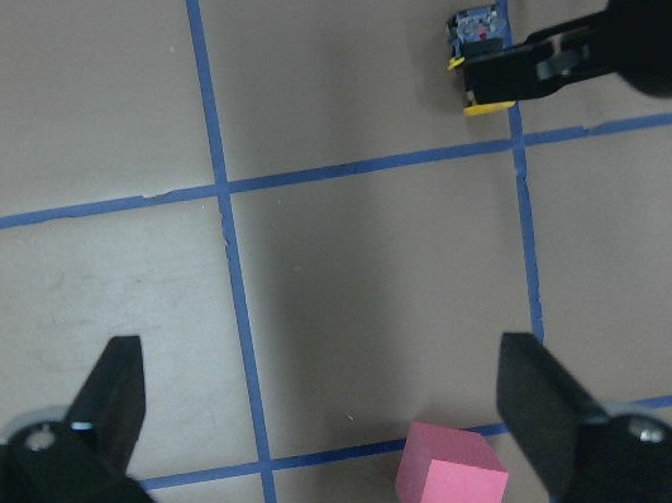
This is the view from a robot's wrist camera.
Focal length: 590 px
* **jaw tips to the pink cube near (451, 470) forward along the gripper's axis:** 0.242 m
* **the pink cube near (451, 470) alignment move from the gripper's centerline:** Right 0.111 m / down 0.212 m
